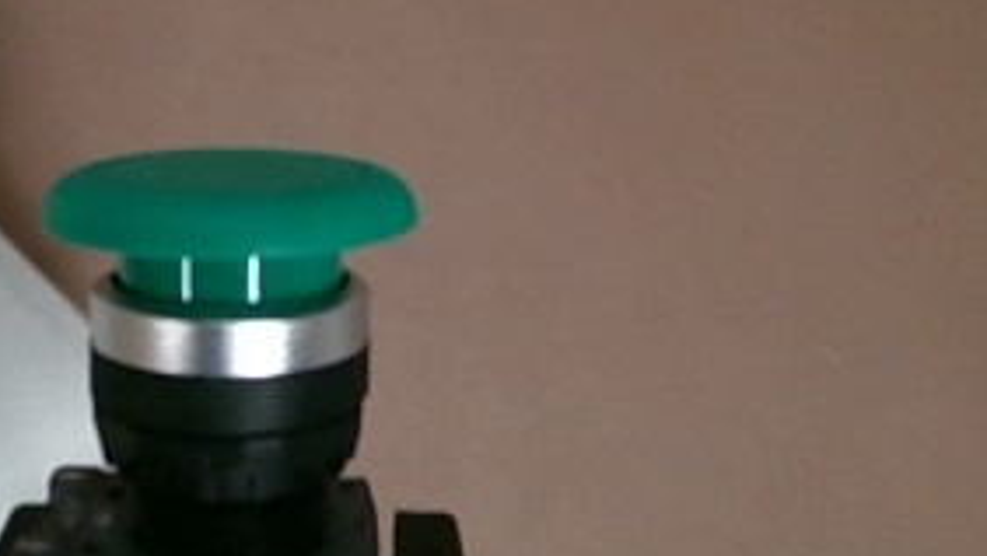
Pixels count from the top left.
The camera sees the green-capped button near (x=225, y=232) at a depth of 5.2 inches.
